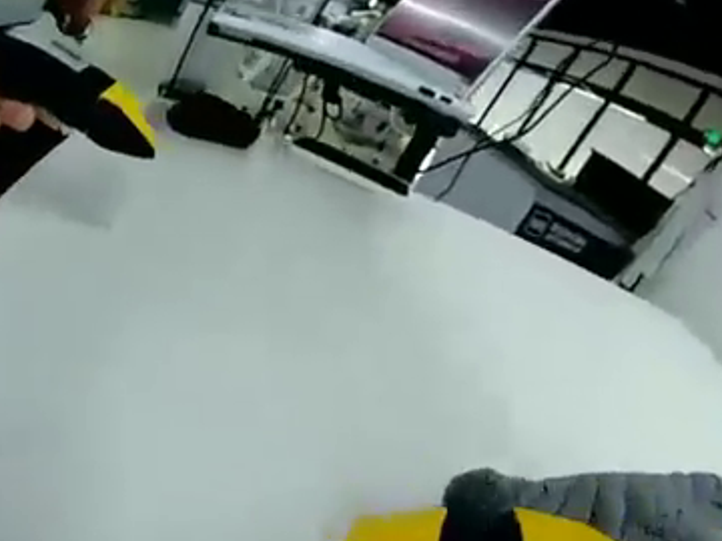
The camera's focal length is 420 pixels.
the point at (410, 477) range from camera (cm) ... 16.9
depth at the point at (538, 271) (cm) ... 53.9
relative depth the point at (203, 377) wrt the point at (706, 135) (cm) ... -259.7
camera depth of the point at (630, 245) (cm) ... 225.9
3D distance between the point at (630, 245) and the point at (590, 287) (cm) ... 209.2
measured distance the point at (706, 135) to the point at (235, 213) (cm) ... 416.5
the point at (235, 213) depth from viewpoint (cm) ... 30.3
